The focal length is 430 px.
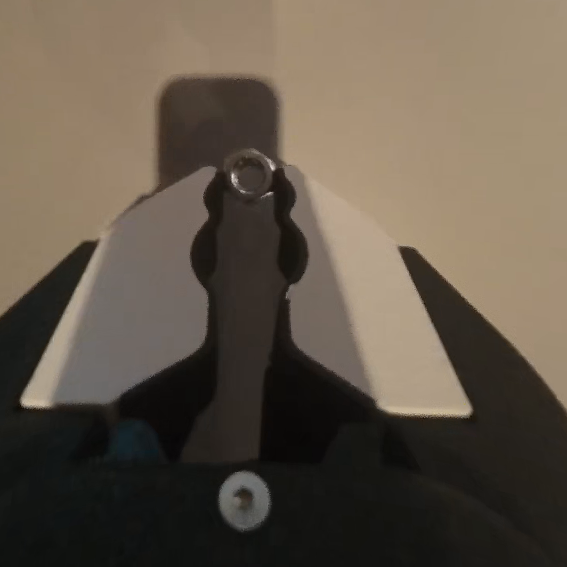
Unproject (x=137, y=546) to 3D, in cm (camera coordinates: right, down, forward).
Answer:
(-1.6, 2.7, 5.0)

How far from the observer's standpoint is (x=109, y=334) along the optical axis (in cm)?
7.4

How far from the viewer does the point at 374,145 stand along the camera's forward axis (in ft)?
0.544

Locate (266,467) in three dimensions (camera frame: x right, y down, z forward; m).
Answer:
(-0.003, 0.021, 0.058)

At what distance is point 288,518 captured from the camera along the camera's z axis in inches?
2.12

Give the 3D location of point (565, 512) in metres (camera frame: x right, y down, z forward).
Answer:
(0.033, 0.026, 0.062)

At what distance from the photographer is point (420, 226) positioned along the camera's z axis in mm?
171

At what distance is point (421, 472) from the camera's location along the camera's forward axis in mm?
63

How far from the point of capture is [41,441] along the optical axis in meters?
0.061

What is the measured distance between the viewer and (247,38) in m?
0.157

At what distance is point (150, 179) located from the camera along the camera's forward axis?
161mm

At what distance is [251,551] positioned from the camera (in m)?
0.051
